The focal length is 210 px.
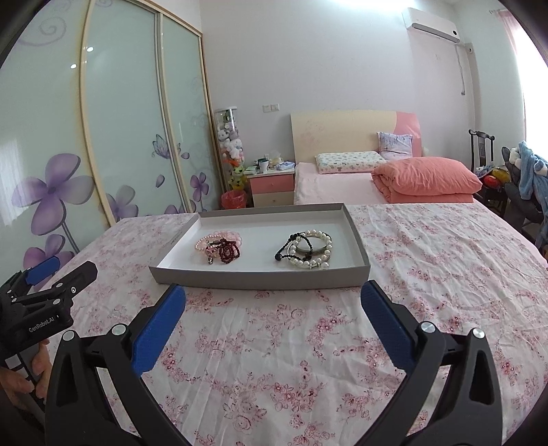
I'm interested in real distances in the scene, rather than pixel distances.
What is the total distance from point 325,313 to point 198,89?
2.348 meters

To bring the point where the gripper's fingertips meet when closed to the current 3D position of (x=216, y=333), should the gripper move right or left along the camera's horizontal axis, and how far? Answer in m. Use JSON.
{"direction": "left", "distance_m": 0.068}

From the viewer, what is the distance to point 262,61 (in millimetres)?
1802

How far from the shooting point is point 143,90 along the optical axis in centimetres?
107.0

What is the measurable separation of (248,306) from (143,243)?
34.4cm

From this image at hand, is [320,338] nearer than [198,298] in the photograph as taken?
Yes

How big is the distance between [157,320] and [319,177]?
5.748ft

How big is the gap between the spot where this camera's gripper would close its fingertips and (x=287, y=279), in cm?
13.3

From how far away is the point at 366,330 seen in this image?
193 mm

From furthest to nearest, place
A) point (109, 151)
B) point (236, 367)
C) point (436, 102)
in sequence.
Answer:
1. point (436, 102)
2. point (109, 151)
3. point (236, 367)

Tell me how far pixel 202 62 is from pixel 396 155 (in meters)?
2.350

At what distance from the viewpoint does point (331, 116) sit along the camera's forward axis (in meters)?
1.953

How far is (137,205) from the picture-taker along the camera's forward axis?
1134 millimetres

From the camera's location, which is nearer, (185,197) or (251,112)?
(185,197)

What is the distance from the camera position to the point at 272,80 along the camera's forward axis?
190.1 cm

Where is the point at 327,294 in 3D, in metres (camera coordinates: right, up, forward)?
(0.068, -0.092, 0.254)

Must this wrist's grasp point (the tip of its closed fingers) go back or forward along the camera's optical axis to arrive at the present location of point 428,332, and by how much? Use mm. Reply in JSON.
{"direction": "back", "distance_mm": 74}

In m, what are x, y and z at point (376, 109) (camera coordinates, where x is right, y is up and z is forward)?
(1.128, 1.239, 1.881)

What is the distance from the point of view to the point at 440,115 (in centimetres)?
172.5

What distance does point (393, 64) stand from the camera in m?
1.585

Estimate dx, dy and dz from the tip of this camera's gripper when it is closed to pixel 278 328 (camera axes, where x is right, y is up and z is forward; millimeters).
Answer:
(4, -83, 88)

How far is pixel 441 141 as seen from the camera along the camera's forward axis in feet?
6.119

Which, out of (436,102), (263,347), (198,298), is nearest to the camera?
(263,347)

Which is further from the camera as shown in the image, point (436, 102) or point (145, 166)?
point (436, 102)

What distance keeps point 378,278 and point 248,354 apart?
195 millimetres

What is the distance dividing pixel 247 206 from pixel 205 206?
465 millimetres

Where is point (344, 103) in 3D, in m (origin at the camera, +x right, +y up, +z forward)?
(0.759, 1.278, 1.913)
